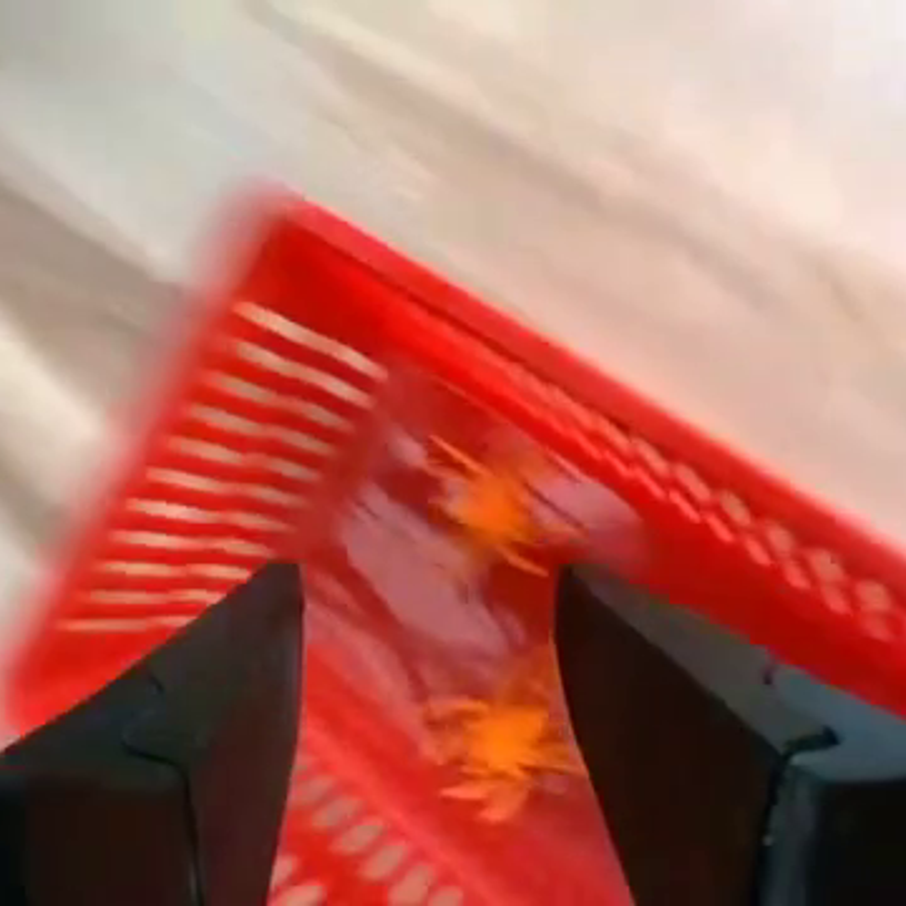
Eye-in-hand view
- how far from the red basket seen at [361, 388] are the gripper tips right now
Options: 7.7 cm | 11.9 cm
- 7.7 cm
